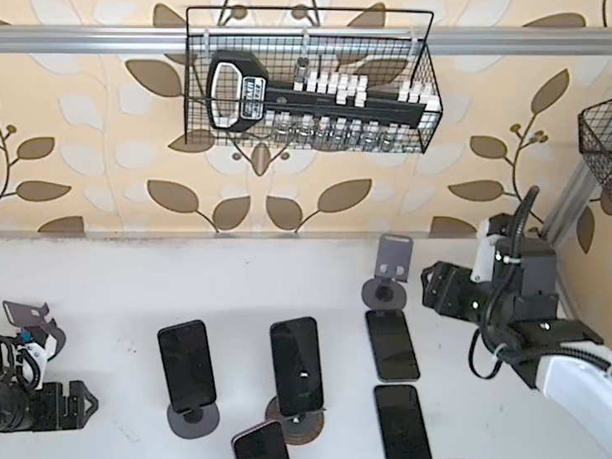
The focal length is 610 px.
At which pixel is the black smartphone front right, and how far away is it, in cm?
(393, 347), 105.8 cm
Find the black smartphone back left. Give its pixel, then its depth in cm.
(187, 346), 87.5 cm
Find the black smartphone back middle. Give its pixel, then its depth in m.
(293, 341), 0.880 m
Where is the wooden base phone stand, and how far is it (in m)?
(302, 429), 0.964 m
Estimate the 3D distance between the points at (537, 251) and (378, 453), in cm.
41.4
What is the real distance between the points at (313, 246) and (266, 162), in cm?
20.1
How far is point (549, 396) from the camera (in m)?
0.618
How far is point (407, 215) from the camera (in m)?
1.231
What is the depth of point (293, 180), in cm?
115.9
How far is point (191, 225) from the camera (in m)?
1.245
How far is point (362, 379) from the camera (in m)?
1.019
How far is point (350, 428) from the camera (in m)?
0.962
